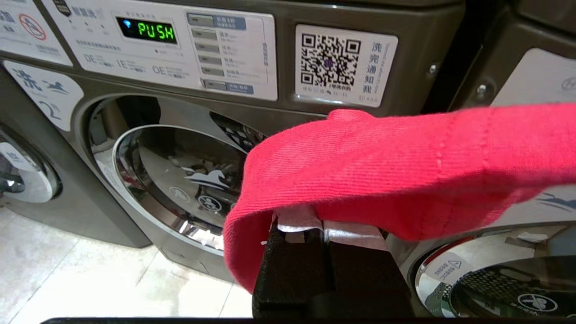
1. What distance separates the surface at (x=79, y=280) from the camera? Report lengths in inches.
42.2 in
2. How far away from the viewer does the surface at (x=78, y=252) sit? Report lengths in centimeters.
113.9 cm
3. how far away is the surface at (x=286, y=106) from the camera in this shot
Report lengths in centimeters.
36.6 cm
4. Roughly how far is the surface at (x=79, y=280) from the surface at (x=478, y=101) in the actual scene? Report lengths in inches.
52.4 in
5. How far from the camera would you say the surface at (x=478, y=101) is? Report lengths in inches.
11.9 in
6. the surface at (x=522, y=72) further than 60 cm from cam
no
